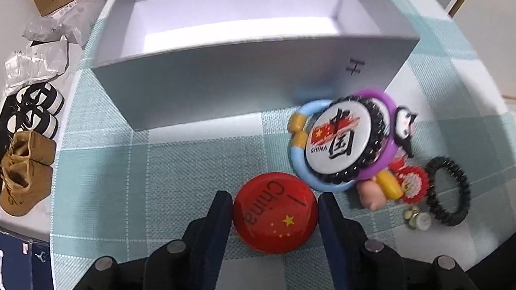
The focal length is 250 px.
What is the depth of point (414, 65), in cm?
20.1
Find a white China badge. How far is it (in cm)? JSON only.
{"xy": [341, 142], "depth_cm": 12.3}
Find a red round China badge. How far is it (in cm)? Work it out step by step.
Position in the image: (276, 219)
Edges: (273, 172), (276, 254)
Size in the image = sqrt((276 - 273)^2 + (254 - 172)^2) = 82 px
Actual size ≈ 3.9 cm
Distance = focal length * actual size / size in the image = 250 * 3.9 / 82 = 11.9 cm
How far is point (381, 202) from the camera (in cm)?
12.0
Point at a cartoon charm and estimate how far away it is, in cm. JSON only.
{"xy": [406, 121], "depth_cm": 11.1}
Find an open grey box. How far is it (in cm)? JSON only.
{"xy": [233, 61], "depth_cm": 11.3}
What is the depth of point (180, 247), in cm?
7.4
